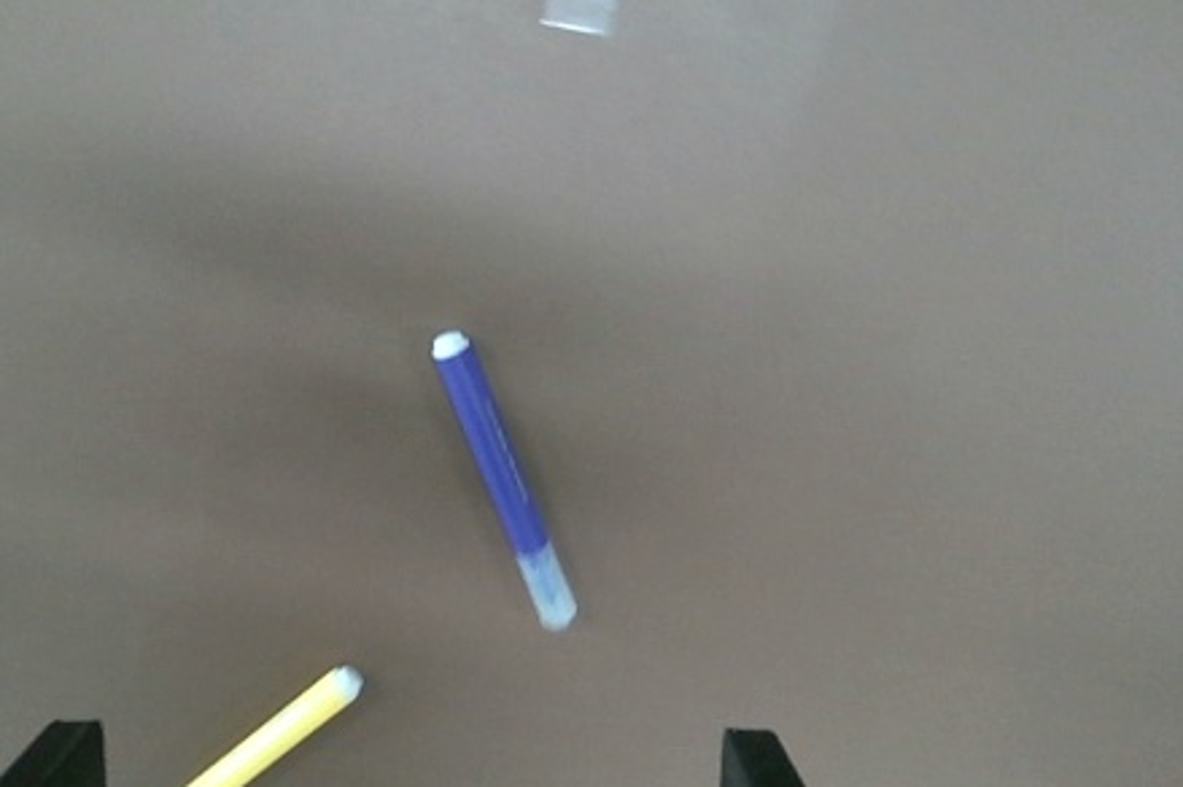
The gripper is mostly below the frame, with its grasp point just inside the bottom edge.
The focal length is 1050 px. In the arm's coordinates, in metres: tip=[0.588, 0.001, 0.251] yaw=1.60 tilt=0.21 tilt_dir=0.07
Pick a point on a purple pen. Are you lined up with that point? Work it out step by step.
Purple pen: pixel (454, 351)
Where the gripper would land: (449, 319)
Offset right in the picture ~ 0.002 m
Offset up in the picture ~ -0.011 m
Picture right, in the arm's axes = (cos(yaw), sin(yaw)) = (cos(1.60), sin(1.60)) = (-0.029, 1.000)
Picture up, in the arm's axes = (-sin(yaw), cos(yaw)) = (-1.000, -0.029)
Move = offset right * picture right + offset up * picture up = 0.002 * (-0.029, 1.000) + (-0.011) * (-1.000, -0.029) = (0.011, 0.002) m
Target = tip + move = (0.588, 0.001) + (0.011, 0.002) = (0.599, 0.003) m
Distance to move = sqrt(0.011**2 + 0.002**2) = 0.011 m
Lined up (within 0.02 m)? 0.011 < 0.02, so yes
